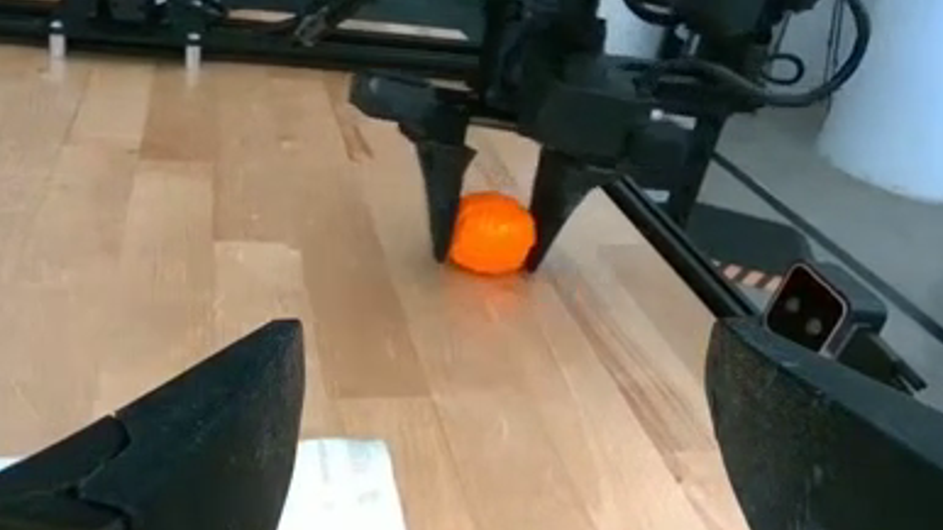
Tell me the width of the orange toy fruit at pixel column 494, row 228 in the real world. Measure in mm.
Roughly 46 mm.

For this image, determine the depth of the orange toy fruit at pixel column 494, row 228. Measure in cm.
44.0 cm from the camera.

